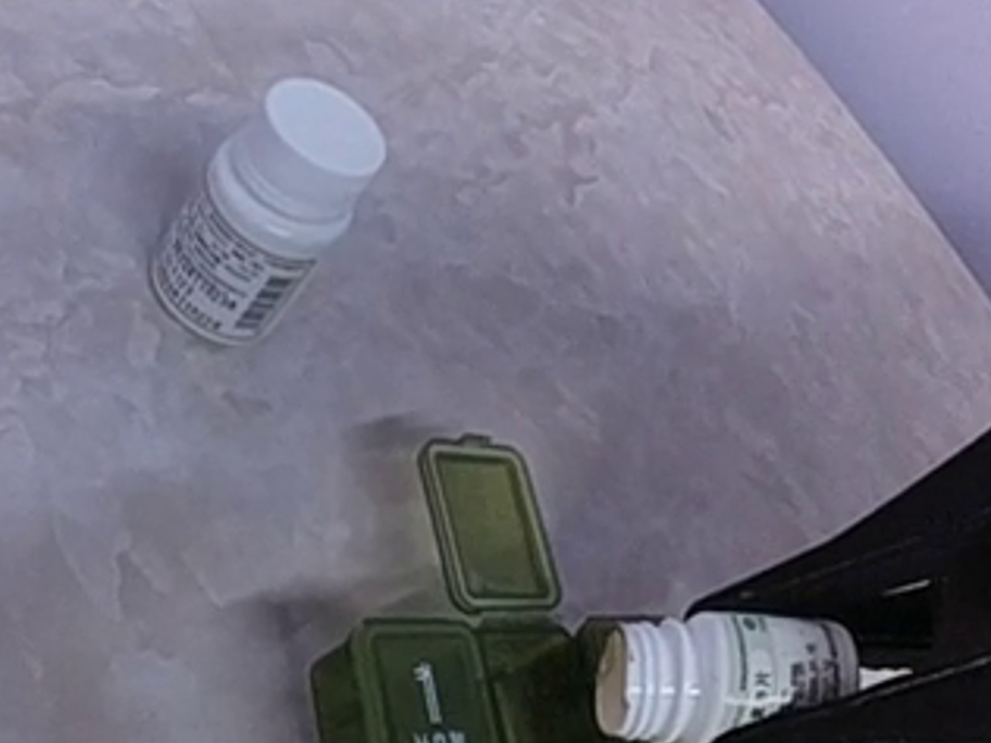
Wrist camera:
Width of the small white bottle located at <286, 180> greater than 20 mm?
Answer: Yep
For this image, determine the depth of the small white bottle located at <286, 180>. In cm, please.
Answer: 22.2 cm
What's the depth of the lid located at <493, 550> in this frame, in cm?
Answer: 23.6 cm
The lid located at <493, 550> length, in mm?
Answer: 40 mm
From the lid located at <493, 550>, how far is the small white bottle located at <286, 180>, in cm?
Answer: 9.0 cm
